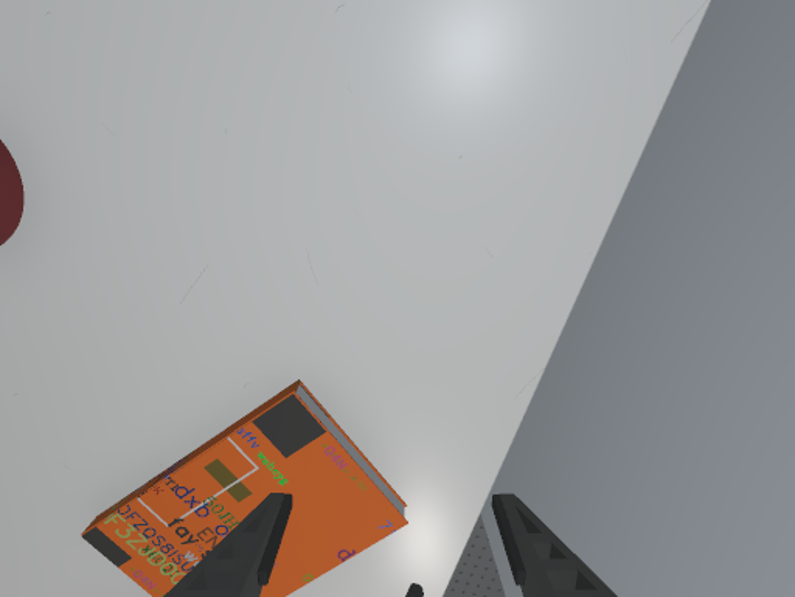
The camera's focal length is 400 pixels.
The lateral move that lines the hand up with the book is 11.0 centimeters to the left.
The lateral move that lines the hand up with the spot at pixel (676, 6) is 16.1 centimeters to the right.
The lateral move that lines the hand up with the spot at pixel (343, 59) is 2.8 centimeters to the left.
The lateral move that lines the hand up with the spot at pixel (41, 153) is 20.7 centimeters to the left.
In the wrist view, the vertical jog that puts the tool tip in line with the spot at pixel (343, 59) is 16.2 centimeters up.
